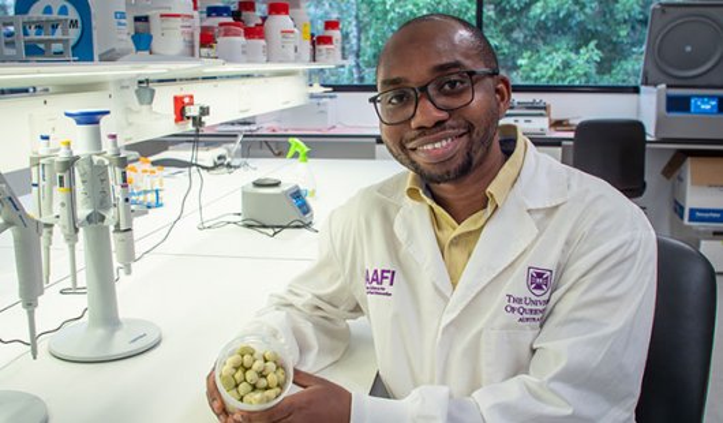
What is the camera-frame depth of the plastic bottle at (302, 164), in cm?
280.1
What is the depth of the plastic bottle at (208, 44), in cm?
203.0
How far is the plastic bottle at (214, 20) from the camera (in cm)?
221.1
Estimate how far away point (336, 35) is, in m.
3.268
